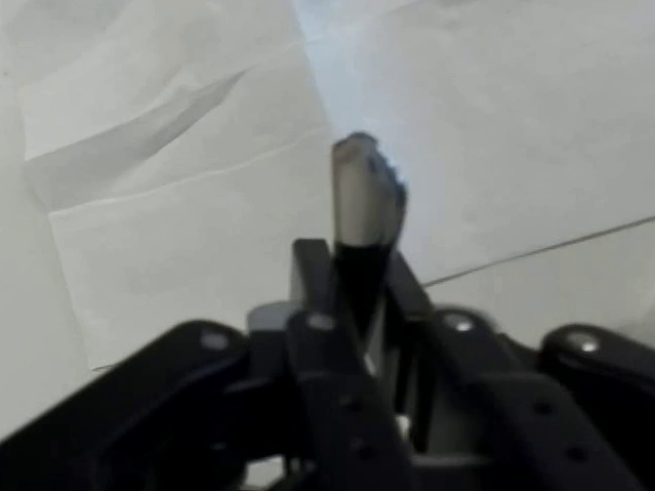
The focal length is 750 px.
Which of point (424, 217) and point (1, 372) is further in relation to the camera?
point (1, 372)

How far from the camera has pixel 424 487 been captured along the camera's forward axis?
9.5 cm

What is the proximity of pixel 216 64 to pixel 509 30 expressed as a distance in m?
0.090

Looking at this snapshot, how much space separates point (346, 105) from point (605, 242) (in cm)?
8.2

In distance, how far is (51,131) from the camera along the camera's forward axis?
263 millimetres

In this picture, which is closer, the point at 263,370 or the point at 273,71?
the point at 263,370

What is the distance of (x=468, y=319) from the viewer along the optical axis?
13.5cm

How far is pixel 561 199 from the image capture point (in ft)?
0.729

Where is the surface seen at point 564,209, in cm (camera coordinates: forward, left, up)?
(22.2, -6.4, 1.0)

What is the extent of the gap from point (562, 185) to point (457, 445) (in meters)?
0.124

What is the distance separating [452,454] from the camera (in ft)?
0.383

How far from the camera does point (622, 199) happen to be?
21.9 cm

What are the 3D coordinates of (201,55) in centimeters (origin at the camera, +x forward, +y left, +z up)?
(24.5, 4.2, 6.3)

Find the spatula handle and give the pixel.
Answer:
[366, 199]

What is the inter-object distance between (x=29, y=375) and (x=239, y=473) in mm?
179

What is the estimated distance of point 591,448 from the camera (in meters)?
0.097

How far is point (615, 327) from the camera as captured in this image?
222 millimetres

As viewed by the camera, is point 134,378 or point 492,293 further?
point 492,293
